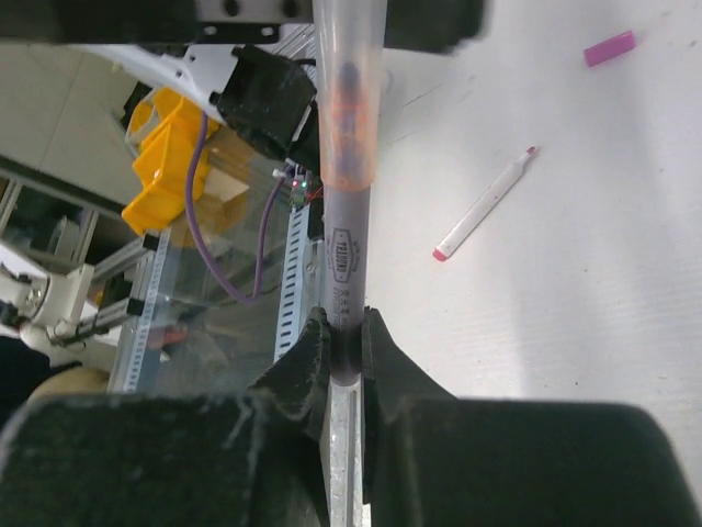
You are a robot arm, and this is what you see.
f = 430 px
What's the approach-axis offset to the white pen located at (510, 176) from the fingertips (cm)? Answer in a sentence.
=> Along the gripper's pointing direction, the white pen located at (510, 176) lies ahead of the fingertips by 17.7 centimeters.
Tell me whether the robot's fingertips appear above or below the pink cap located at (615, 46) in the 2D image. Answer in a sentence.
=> In the 2D image, the robot's fingertips are below the pink cap located at (615, 46).
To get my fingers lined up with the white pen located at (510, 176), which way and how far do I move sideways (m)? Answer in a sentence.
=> To be in line with the white pen located at (510, 176), the fingertips should slide 0.121 meters to the right.
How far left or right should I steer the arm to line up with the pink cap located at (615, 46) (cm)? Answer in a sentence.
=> Relative to the jaws, the side-to-side position of the pink cap located at (615, 46) is 18.9 centimeters to the right.
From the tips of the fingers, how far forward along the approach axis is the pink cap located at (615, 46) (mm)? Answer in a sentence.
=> The fingertips would come level with the pink cap located at (615, 46) after a forward move of 232 millimeters.
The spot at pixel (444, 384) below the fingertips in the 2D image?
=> Yes.
